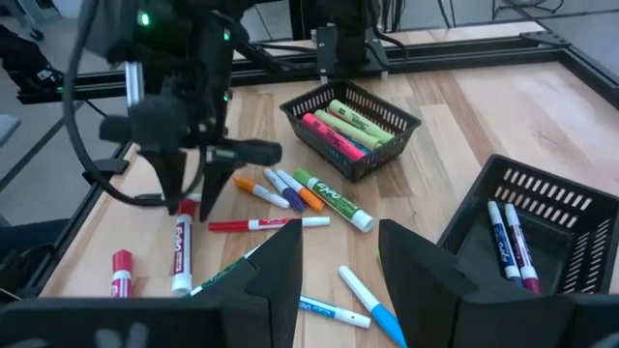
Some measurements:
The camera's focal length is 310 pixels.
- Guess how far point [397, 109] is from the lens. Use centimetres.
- Point [397, 109] sits about 39.9 cm away.
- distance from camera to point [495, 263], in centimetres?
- Around 29.9 cm.
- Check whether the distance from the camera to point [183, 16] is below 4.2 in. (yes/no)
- No.
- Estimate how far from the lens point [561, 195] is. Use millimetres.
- Maybe 303 mm.
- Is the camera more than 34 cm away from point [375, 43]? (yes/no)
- Yes.
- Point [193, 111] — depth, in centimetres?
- 26.6 cm from the camera.
